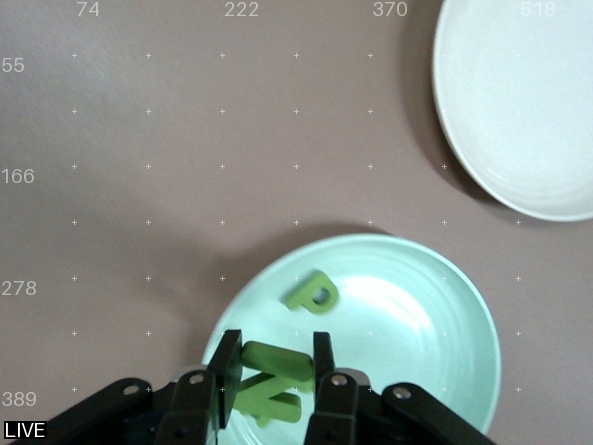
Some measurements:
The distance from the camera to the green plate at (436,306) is 25cm.
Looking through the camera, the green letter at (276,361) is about 15cm away.
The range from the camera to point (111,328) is 22cm.
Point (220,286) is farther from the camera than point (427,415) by 13cm.
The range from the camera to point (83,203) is 21cm.
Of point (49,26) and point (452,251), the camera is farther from point (452,251).
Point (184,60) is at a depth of 21cm.
